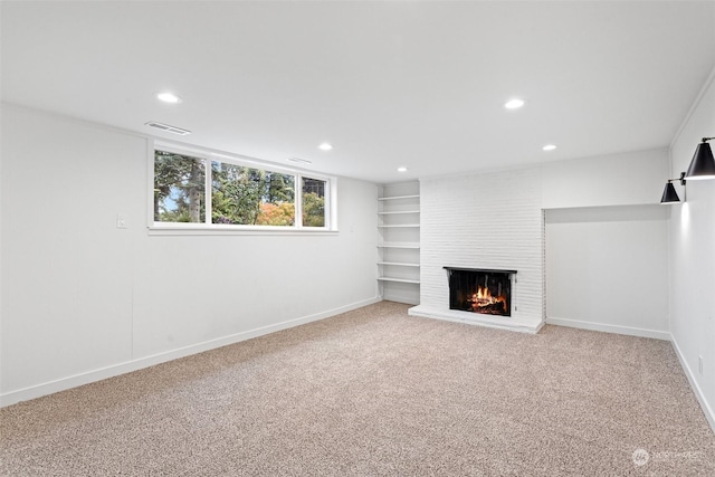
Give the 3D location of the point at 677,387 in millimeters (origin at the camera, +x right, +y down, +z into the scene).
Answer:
(2740, 1272, 3004)

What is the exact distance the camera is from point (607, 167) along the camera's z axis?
181 inches

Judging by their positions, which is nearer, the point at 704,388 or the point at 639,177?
the point at 704,388

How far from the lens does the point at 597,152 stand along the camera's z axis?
4.44m

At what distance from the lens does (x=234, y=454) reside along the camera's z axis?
84.4 inches

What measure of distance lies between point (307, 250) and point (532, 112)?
3588 millimetres

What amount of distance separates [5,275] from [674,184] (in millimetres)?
6341

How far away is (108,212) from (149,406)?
1816mm

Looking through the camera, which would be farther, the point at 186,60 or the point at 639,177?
the point at 639,177

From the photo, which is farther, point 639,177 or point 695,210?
point 639,177

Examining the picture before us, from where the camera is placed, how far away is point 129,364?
11.3 feet

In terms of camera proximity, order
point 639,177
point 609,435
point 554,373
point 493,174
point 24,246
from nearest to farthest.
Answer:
point 609,435, point 24,246, point 554,373, point 639,177, point 493,174

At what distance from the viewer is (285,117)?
3.09 m

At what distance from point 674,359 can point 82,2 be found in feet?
18.1

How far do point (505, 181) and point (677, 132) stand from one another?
210 cm

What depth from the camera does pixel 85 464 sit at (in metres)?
2.06

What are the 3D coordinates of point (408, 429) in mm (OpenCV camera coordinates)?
(347, 1306, 2398)

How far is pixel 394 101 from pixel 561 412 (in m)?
2.66

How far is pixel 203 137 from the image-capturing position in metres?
3.71

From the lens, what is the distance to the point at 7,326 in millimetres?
2768

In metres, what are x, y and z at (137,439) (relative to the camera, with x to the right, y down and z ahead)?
(-1.44, 1.32, 2.30)

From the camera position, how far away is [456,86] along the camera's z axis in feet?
8.04

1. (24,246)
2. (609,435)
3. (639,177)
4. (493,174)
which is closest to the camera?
(609,435)
